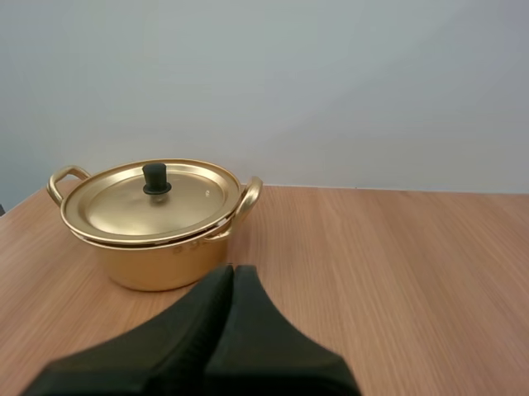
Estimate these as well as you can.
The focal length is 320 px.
In the real world, how wide is the gold pot at pixel (159, 220) in cm? Return JSON.

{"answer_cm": 14.2}

Please estimate the real-world length of the lid at pixel (154, 201), taking its longest visible dimension. In cm, please. Return JSON.

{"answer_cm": 16.1}

If I drew a straight line from the small black knob at pixel (154, 172) to the gold pot at pixel (159, 220), how long would it be in cm? Return JSON.

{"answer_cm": 5.4}

